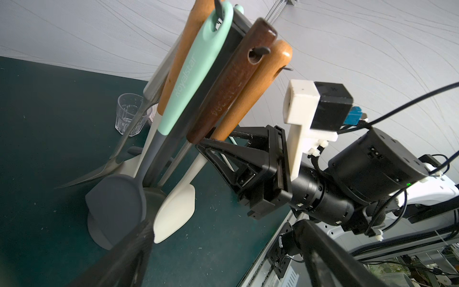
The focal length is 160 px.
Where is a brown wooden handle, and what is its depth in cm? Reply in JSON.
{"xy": [238, 71], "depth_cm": 11.3}
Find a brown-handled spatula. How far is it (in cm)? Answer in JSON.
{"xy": [223, 92], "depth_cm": 12.2}
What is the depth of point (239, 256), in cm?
44.0
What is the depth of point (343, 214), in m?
0.177
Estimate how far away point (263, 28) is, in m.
0.100
